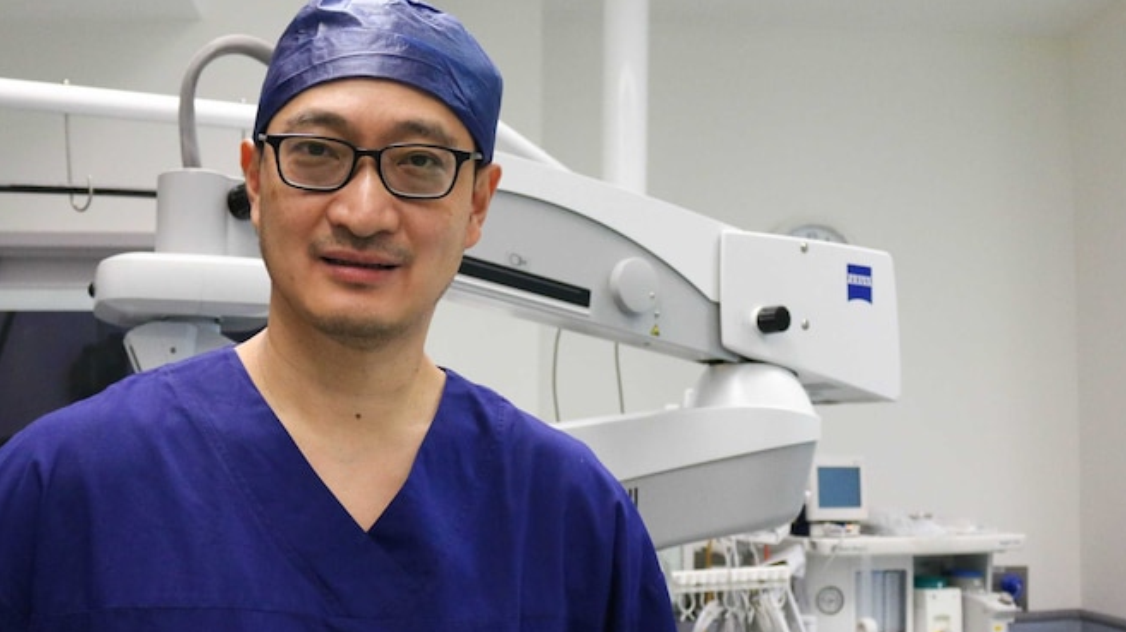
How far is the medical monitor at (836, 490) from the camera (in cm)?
258.0
